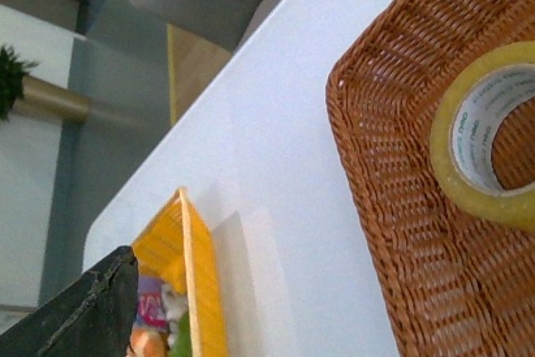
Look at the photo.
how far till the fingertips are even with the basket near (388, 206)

23.9 cm

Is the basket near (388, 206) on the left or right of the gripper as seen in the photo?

right

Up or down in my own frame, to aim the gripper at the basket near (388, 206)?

down

